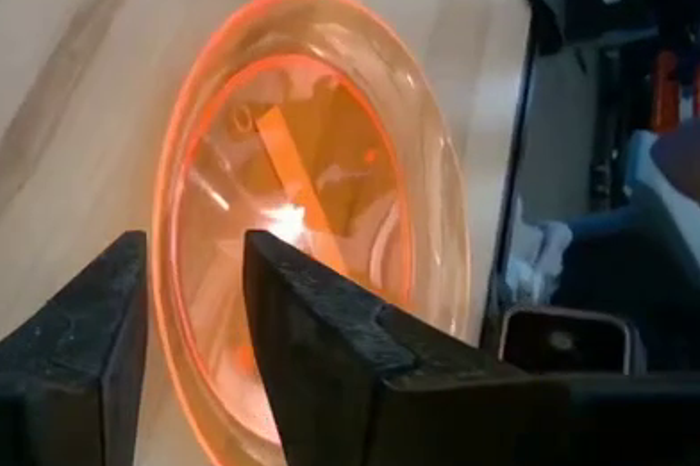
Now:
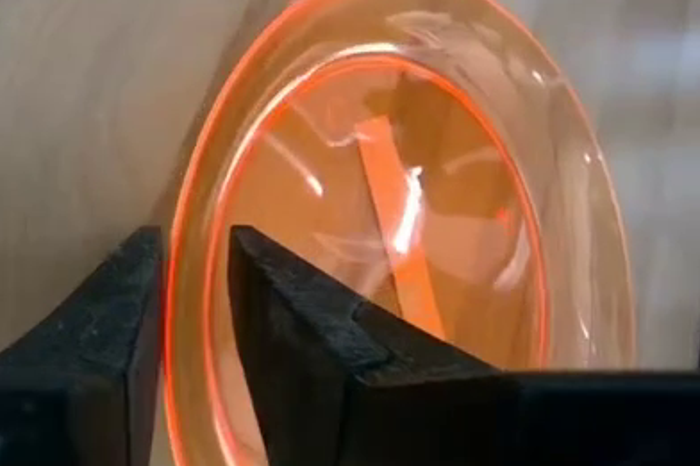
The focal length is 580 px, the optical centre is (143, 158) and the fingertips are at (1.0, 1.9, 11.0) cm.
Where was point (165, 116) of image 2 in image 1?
out of view
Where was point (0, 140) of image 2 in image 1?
out of view
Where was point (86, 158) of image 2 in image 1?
out of view
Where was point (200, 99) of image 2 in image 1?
[24, 95]
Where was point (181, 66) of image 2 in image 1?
[4, 66]
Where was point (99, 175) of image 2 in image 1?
out of view
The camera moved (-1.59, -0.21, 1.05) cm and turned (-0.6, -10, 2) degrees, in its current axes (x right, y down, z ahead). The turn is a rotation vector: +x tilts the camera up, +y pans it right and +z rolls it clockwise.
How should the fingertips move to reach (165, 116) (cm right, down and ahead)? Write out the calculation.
Match in image 1: out of view, so can't triangulate
Estimated depth ≈ 11.4 cm
Right of the camera = (x - centre x) · depth / focal length = (165 - 143) · 11.4 / 580 = 0.4 cm
Down from the camera = (y - centre y) · depth / focal length = (116 - 158) · 11.4 / 580 = -0.8 cm
Offset = (right, down, depth) - fingertips = (0.4, -0.8, 11.4) - (1.0, 1.9, 11.0) = (-0.6, -2.7, 0.4) cm
Between the fingers? no
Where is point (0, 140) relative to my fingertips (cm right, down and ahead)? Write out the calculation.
Match in image 1: out of view, so can't triangulate
Estimated depth ≈ 10.0 cm
Right of the camera = (x - centre x) · depth / focal length = (0 - 143) · 10.0 / 580 = -2.5 cm
Down from the camera = (y - centre y) · depth / focal length = (140 - 158) · 10.0 / 580 = -0.3 cm
Offset = (right, down, depth) - fingertips = (-2.5, -0.3, 10.0) - (1.0, 1.9, 11.0) = (-3.5, -2.2, -1.0) cm
Between the fingers? no
